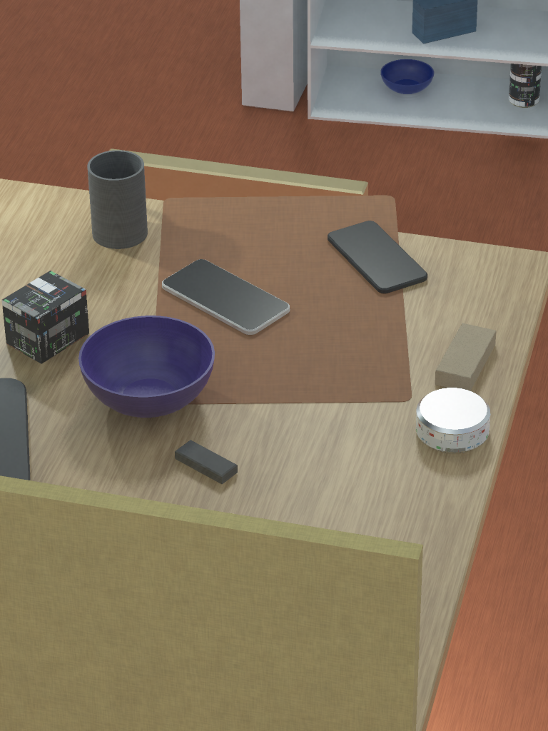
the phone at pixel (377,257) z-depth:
2.87 metres
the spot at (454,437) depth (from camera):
2.55 metres
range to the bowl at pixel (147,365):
2.69 metres
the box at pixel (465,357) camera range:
2.68 metres
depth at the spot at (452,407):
2.58 metres
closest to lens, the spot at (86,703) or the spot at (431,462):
the spot at (86,703)
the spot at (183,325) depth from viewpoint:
2.67 metres
